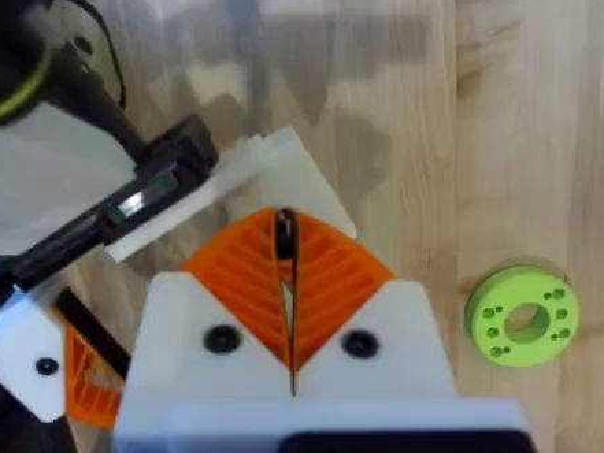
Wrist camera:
Depth to point column 564, row 201, please. Round it.
It's roughly 0.40m from the lens.

Please verify whether the lens is less than 0.062m from point column 429, row 323.
No.

Check: the thin dark pin seen at column 285, row 231 nearer than 0.43m to camera?
Yes.

what is distance between the thin dark pin seen at column 285, row 231 and point column 192, row 237
Round it.
0.23m or so.

what depth is point column 166, row 101 at
Round it.
Approximately 0.36m.

distance from camera to point column 284, row 80? Round it.
0.36m from the camera.

How far is point column 564, row 201 away from point column 440, row 383? Round it.
Best guess: 0.33m.

between point column 440, row 383 and point column 192, row 237 which is further from camera
Probably point column 192, row 237.

